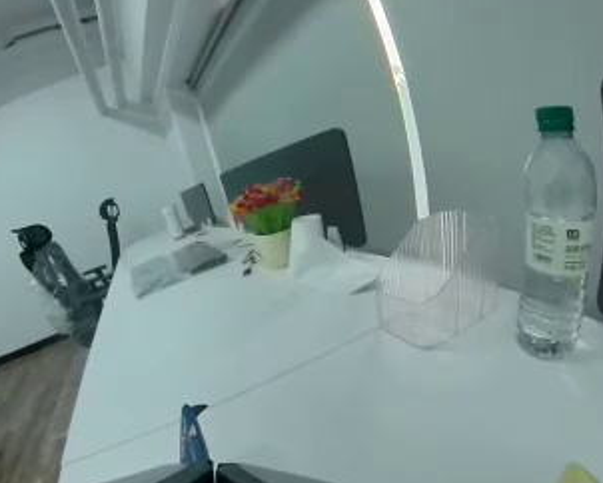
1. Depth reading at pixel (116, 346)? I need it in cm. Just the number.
44.8
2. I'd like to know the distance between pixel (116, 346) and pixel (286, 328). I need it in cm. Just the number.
31.7
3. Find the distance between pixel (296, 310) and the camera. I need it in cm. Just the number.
46.1
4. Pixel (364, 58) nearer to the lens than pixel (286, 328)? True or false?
false
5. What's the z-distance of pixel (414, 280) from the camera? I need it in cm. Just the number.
38.5
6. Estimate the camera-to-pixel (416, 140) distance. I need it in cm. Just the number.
81.1
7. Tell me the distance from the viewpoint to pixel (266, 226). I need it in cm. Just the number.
68.8
